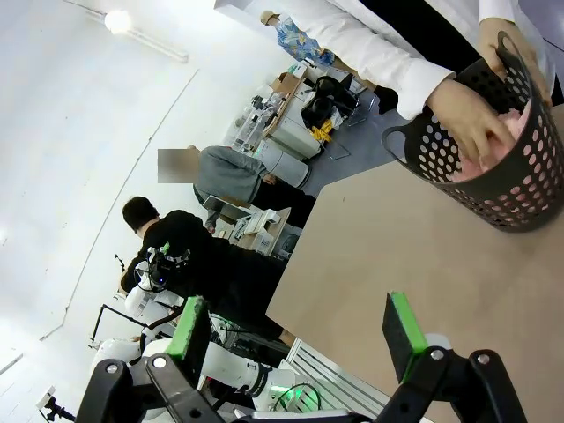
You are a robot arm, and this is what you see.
How far does the point at (131,190) lie from the point of view of this shot, in metres? A rough figure will do. Leave out the unit. 4.1
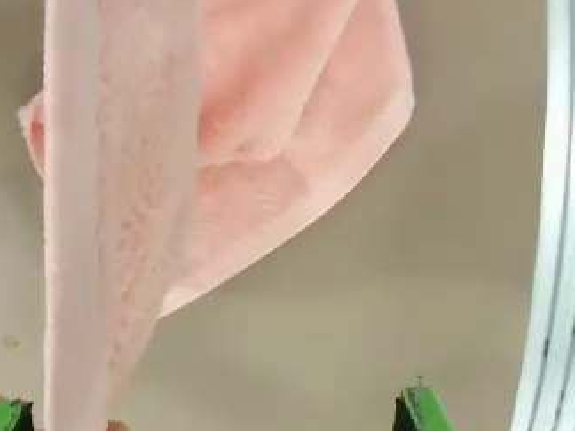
How far does the point at (302,109) lie from the point of view of this shot, in metres? A rough figure will do. Leave out the unit. 0.5
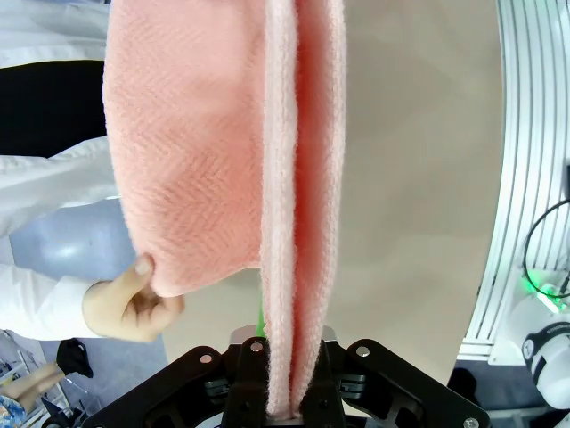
How far does the point at (101,81) lie from the point of view of this shot, in metres? A rough figure will do. Leave out the unit. 0.4
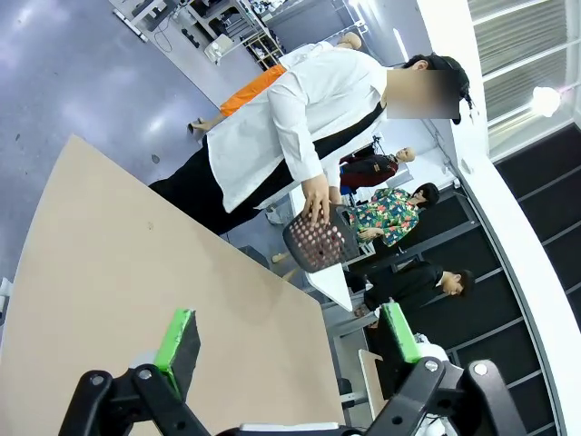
How far does the point at (302,395) lie from the point of view of this shot, in metres? A rough figure will do. Leave out the unit. 0.9
